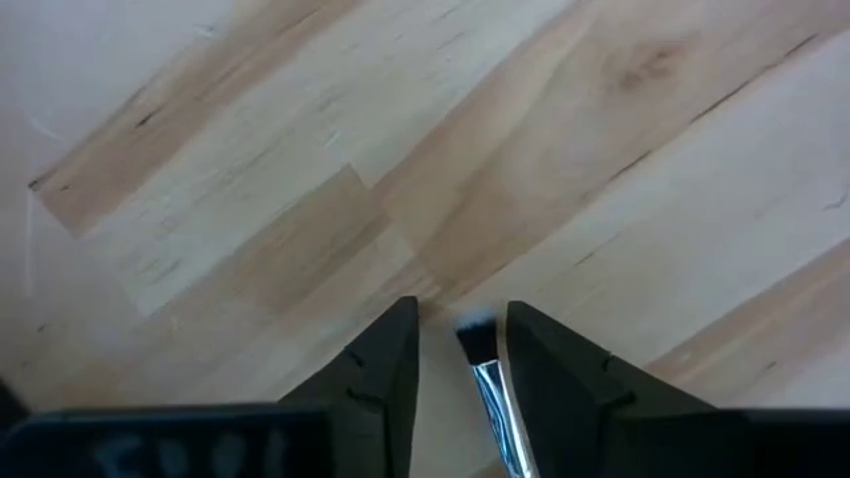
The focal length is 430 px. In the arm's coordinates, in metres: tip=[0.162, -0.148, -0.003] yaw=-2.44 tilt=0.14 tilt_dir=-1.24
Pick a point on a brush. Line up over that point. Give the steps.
Brush: pixel (476, 329)
Going straight down, the gripper lands at: (465, 308)
Gap right in the picture ≈ 0.003 m
Gap up in the picture ≈ -0.006 m
Picture right, in the arm's axes = (cos(yaw), sin(yaw)) = (cos(-2.44), sin(-2.44)) = (-0.764, -0.645)
Picture up, in the arm's axes = (-sin(yaw), cos(yaw)) = (0.645, -0.764)
Move = gap right * picture right + gap up * picture up = 0.003 * (-0.764, -0.645) + (-0.006) * (0.645, -0.764) = (-0.006, 0.003) m
Goal = tip + move = (0.162, -0.148) + (-0.006, 0.003) = (0.156, -0.145) m
Distance to move = sqrt((-0.006)^2 + 0.003^2) = 0.007 m
Lined up before the move (within 0.02 m)? 0.007 < 0.02, so yes
